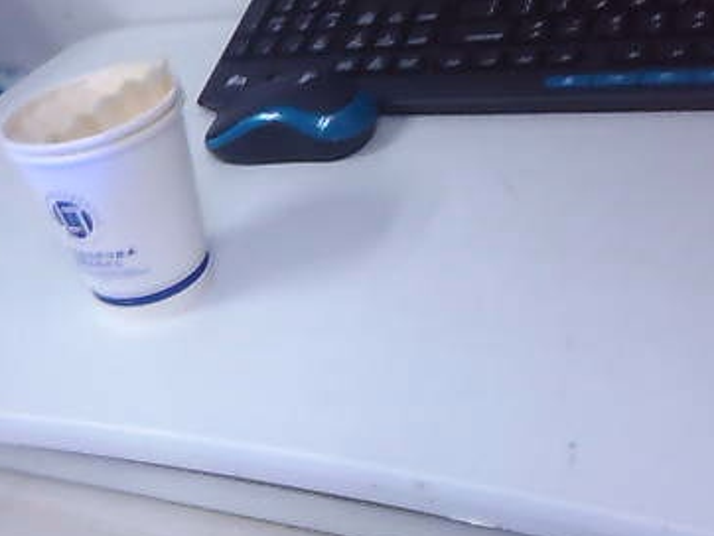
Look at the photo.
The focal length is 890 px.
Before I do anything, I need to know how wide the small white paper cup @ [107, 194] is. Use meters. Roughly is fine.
0.06 meters

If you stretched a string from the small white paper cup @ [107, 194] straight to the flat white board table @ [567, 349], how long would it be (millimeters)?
180 millimeters

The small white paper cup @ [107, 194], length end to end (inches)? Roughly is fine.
4 inches

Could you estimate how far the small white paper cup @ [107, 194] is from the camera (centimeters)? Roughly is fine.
35 centimeters

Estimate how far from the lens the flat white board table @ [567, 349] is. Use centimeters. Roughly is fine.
32 centimeters

